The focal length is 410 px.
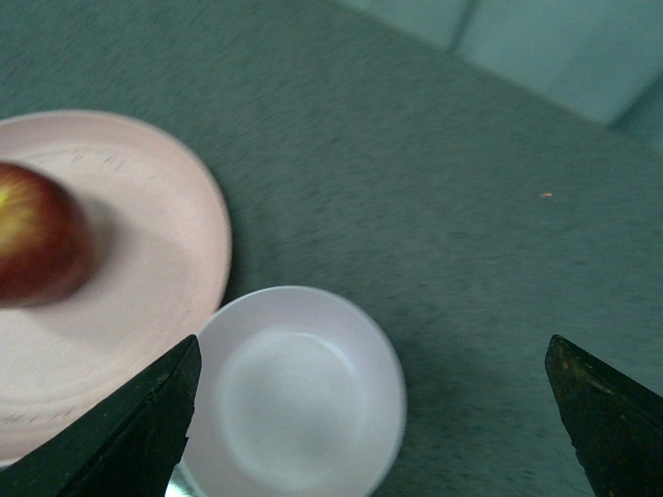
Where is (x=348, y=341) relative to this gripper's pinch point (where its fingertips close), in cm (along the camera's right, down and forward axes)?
(0.2, 3.0, 14.5)

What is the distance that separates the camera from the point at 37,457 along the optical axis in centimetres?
6.3

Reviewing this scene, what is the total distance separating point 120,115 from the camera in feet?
1.102

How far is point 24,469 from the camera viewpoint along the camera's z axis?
0.200 feet

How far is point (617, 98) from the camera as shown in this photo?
0.363 metres

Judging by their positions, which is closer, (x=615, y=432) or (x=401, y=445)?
(x=615, y=432)

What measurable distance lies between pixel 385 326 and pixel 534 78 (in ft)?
0.927

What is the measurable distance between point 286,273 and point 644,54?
12.97 inches

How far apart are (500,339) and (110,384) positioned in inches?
9.91

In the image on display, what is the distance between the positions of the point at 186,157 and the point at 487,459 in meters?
0.279

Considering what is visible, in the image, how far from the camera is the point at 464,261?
30.7 centimetres

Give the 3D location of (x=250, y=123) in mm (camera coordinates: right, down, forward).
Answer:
(-68, -109, 344)

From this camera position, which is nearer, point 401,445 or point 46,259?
point 46,259

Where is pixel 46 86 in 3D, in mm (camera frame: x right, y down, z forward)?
(-240, -140, 342)

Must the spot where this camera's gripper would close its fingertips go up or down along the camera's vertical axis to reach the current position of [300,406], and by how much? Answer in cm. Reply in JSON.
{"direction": "down", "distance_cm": 7.1}

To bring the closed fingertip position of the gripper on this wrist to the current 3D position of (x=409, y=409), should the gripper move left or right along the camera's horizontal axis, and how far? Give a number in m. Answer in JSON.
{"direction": "right", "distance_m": 0.041}

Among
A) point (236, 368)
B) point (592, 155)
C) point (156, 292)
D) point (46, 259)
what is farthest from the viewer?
point (592, 155)

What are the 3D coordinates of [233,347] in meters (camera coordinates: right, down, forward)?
(-0.058, 0.055, 0.242)

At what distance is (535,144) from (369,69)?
165 mm

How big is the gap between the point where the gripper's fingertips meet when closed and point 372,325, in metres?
0.135

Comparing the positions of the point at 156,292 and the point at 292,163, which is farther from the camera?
the point at 292,163

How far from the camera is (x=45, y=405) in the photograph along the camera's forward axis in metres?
0.234

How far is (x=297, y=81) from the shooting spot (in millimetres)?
370

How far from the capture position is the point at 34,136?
0.302m

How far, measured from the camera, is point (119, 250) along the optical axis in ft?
0.931

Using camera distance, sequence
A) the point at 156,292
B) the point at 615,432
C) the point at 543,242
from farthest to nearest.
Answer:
the point at 543,242, the point at 156,292, the point at 615,432

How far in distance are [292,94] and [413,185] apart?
135mm
